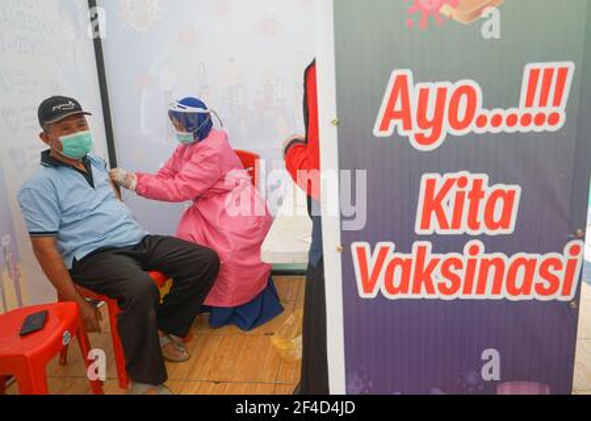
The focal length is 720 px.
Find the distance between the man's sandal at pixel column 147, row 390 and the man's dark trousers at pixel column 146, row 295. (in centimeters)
40 cm.
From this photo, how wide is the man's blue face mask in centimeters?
14 cm.
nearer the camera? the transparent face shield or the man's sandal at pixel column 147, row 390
The man's sandal.
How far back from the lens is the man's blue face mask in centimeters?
308 cm.
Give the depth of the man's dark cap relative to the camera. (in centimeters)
302 cm.
